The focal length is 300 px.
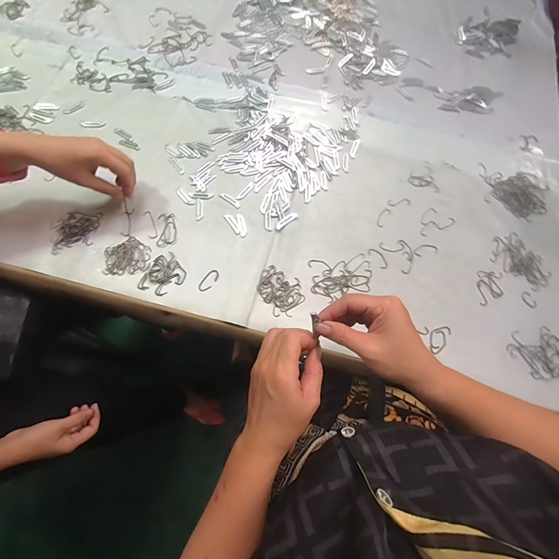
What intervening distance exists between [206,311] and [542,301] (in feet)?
1.67

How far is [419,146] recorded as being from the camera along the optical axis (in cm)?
54.1

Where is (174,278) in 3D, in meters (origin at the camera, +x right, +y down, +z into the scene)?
(-0.159, -0.001, 0.448)

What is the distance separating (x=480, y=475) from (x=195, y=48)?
2.621 ft

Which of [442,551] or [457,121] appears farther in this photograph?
[457,121]

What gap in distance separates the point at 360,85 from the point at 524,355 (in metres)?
0.56

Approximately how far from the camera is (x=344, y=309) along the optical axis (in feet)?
0.96

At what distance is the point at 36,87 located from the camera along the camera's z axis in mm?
555

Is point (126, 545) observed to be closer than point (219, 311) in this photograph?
No

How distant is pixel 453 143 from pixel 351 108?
0.20 metres

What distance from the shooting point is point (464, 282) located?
0.46 meters

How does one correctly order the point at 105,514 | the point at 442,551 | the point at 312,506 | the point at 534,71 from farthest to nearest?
the point at 105,514
the point at 534,71
the point at 312,506
the point at 442,551

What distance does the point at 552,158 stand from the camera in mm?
542

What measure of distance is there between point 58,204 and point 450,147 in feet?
2.25

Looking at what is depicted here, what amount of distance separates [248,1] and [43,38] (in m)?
0.43

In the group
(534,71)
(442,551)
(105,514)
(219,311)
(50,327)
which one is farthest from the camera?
(105,514)

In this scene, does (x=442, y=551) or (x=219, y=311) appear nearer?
(x=442, y=551)

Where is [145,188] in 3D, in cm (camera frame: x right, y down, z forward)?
(-22.1, -15.0, 49.0)

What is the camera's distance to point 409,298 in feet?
1.48

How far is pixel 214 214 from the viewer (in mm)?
484

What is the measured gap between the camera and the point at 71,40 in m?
0.59

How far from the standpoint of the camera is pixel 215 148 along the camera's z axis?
0.53 metres

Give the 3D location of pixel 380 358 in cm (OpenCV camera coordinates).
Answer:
(9.2, 7.2, 27.0)
